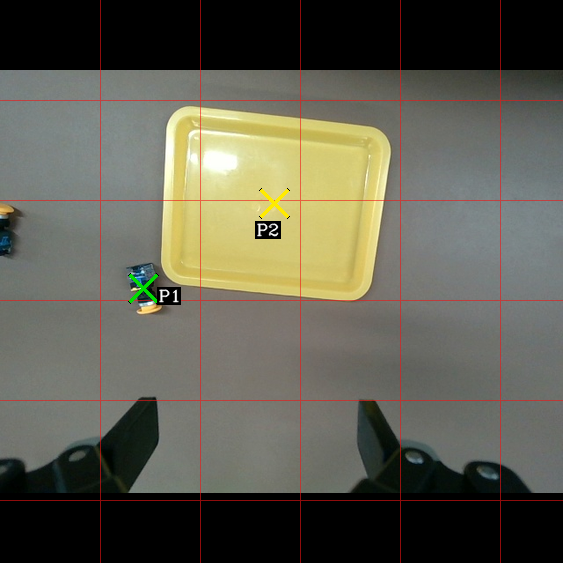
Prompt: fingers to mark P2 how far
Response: 42.3 cm

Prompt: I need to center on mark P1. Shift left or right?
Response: Left

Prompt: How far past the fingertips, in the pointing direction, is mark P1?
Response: 37.9 cm

